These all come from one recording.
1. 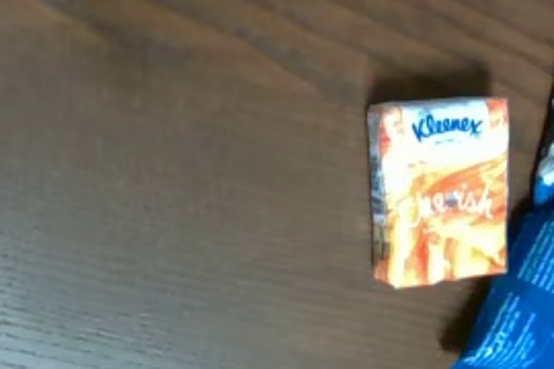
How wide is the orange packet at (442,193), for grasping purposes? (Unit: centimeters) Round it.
6 cm
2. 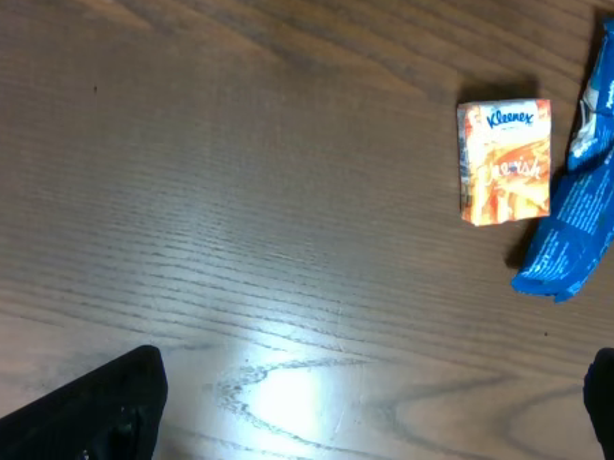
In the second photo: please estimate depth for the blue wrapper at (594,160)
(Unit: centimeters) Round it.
29 cm
